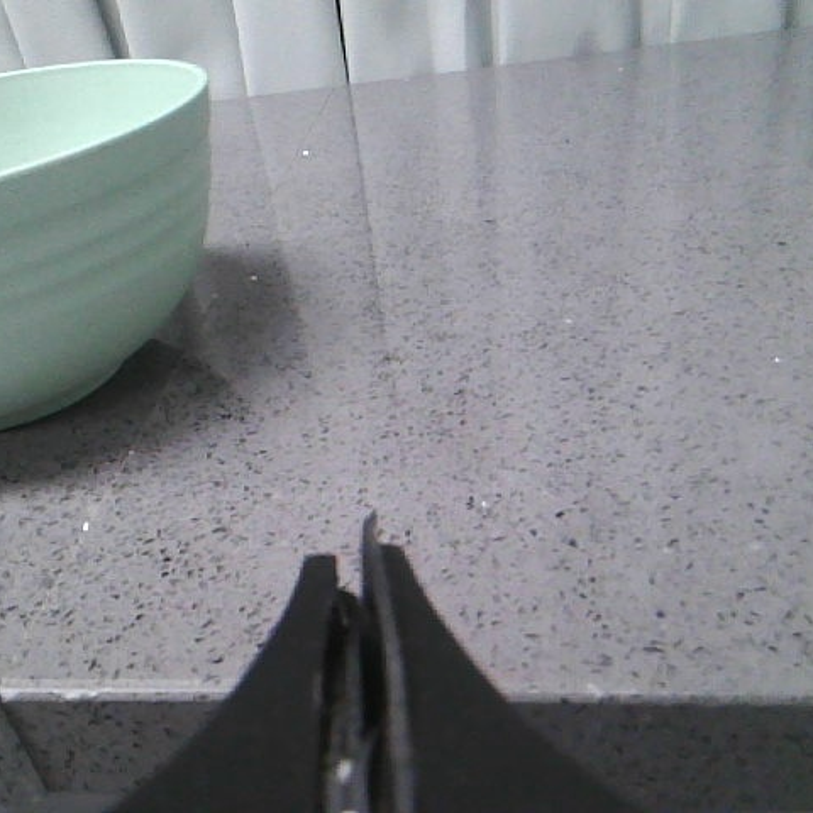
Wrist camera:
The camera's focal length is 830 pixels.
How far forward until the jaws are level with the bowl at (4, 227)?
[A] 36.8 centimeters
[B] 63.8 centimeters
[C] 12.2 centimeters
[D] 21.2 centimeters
C

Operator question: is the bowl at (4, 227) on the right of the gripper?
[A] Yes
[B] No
B

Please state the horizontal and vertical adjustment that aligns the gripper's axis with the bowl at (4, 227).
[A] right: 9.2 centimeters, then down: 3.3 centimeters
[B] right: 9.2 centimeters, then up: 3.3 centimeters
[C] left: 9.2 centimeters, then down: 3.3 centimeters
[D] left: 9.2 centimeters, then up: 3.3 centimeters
D

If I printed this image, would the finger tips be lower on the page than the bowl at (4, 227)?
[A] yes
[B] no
A

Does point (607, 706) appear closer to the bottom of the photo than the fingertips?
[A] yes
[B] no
A

